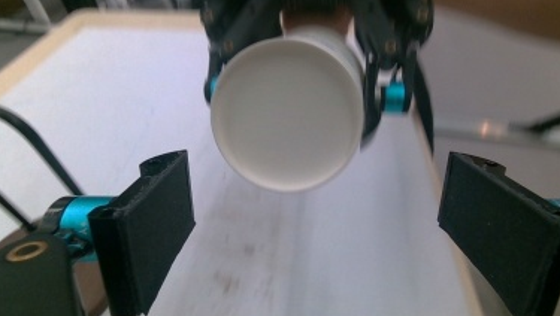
Operator: Camera distance of pixel column 291, row 196? Use cm. No need to be exact.
Robot: Roughly 30 cm
Operator: Next, the distance between pixel column 556, row 72 and pixel column 32, row 295. Use cm. No need to be exact.
Robot: Roughly 208 cm
Operator: How far away from the viewer does pixel column 8, row 261 sit? Use cm. No need to be exact.
Robot: Roughly 6 cm
Operator: Is pixel column 169, row 78 more than 100 cm from where the picture was taken? Write 1 for yes and 0 for no.
Robot: 0
Operator: Find the distance between pixel column 380, row 164 and the camera. Use cm. No need to be exact.
Robot: Roughly 32 cm
Operator: I'd like the distance from the camera to pixel column 132, row 194. Use cm. No need to be exact.
Robot: Roughly 8 cm
Operator: Give me the depth of pixel column 32, row 295. Use cm. No need to be exact.
Robot: Roughly 5 cm
Operator: Pixel column 556, row 72 — depth? Use cm. No need to be exact.
Robot: Roughly 154 cm
